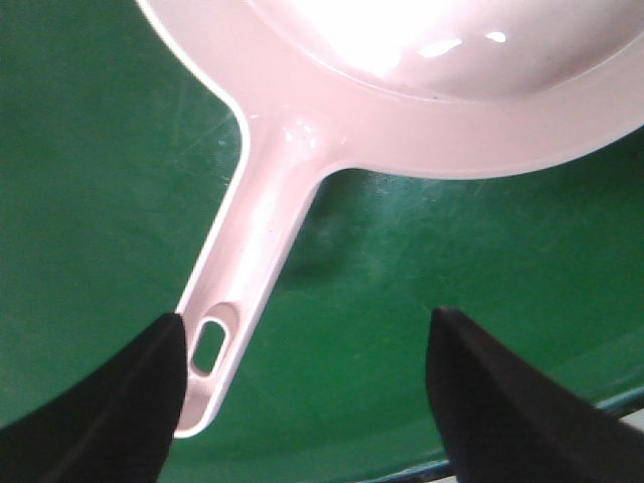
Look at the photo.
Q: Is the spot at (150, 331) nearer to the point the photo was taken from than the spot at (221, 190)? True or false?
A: True
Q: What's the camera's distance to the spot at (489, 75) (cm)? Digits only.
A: 20.5
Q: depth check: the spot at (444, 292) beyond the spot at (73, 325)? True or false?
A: False
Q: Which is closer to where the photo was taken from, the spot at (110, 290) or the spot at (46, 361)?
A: spot at (110, 290)
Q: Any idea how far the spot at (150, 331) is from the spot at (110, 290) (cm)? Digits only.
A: 24.2
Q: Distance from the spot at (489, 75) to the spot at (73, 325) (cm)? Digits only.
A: 30.6
